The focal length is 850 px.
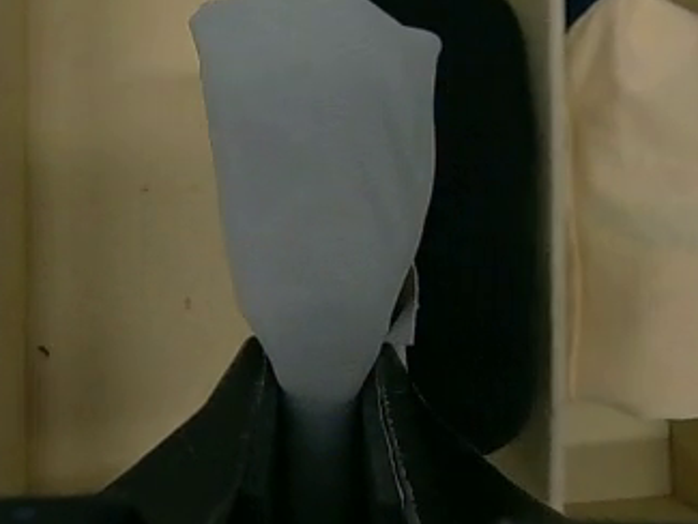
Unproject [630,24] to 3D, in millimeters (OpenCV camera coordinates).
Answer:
(66, -55, 195)

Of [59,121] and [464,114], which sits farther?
[59,121]

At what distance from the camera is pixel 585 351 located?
0.204 m

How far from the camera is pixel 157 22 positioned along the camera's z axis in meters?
0.208

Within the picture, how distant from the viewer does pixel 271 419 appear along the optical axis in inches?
4.12

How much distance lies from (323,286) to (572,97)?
0.105 metres

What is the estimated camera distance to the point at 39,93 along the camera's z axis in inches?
7.99

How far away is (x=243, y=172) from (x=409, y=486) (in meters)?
0.055

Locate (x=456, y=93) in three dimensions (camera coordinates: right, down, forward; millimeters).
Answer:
(23, -36, 181)

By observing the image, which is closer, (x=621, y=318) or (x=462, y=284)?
(x=462, y=284)

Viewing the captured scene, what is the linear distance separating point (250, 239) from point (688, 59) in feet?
0.427

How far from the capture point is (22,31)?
0.196 meters

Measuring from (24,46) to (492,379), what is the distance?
0.135 metres

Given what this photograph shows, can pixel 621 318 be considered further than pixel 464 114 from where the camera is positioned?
Yes

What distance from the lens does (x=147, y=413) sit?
213 mm

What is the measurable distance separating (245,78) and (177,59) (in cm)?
9.4

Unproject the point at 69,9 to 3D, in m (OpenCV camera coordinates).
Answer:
(-0.069, -0.062, 0.203)

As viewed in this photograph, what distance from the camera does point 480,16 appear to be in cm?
18.3

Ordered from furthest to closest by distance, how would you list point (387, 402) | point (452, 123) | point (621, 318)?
1. point (621, 318)
2. point (452, 123)
3. point (387, 402)

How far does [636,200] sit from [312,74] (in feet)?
0.348

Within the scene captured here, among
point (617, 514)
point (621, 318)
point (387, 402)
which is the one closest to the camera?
point (387, 402)

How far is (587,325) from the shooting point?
0.668ft

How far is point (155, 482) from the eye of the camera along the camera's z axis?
0.086 m
